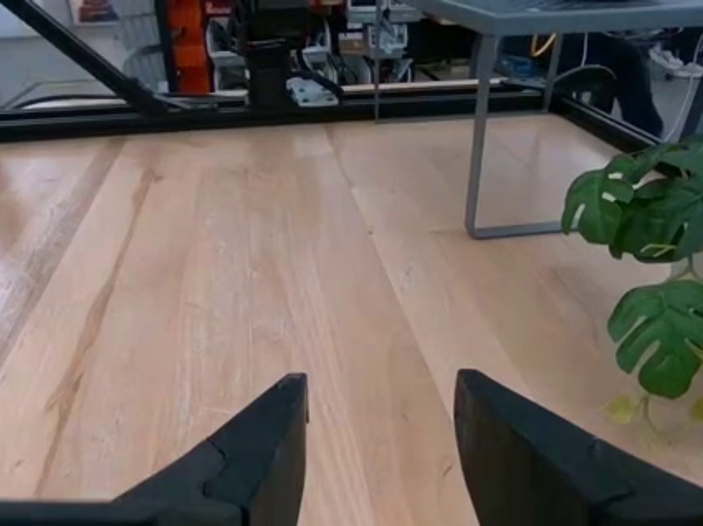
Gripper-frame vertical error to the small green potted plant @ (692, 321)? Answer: 3.2 centimeters down
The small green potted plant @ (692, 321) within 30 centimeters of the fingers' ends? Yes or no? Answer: yes
